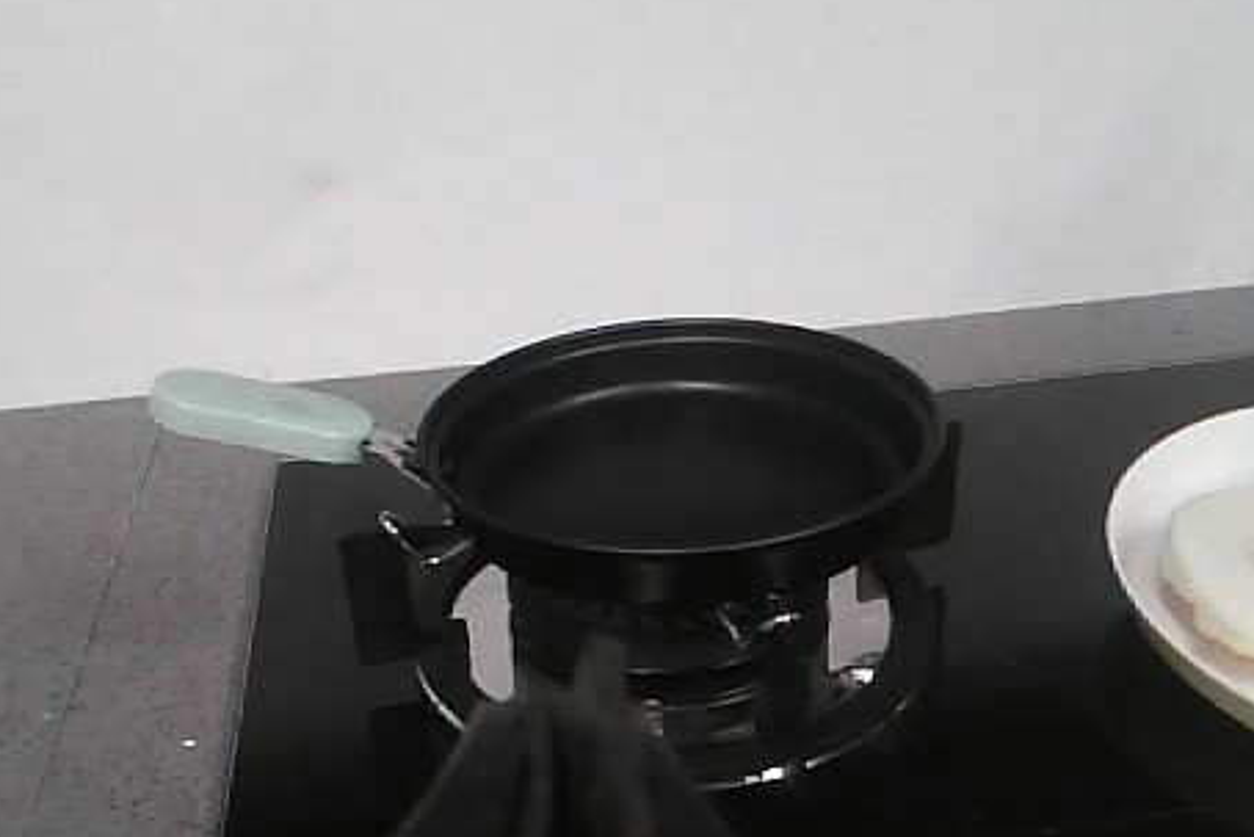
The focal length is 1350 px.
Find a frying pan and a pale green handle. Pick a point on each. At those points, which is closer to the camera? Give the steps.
Frying pan: pixel (644, 459), depth ≈ 46.7 cm
Pale green handle: pixel (208, 404), depth ≈ 39.2 cm
Compare the depths: 39.2 < 46.7
Answer: pale green handle
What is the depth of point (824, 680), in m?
0.43
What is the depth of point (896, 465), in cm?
42.2
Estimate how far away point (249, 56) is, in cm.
62.4
